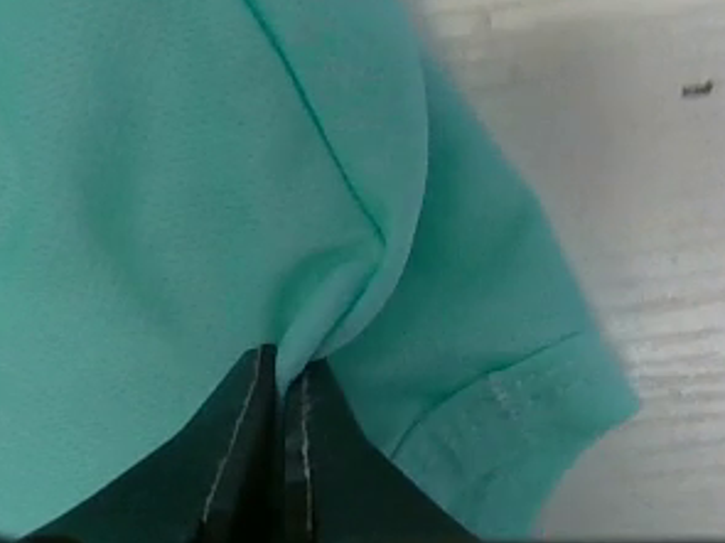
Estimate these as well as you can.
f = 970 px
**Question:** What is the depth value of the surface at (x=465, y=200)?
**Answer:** Approx. 16.0 centimetres.

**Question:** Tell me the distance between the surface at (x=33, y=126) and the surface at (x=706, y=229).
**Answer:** Approx. 11.5 centimetres.

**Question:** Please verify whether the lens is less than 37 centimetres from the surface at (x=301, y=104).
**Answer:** Yes.

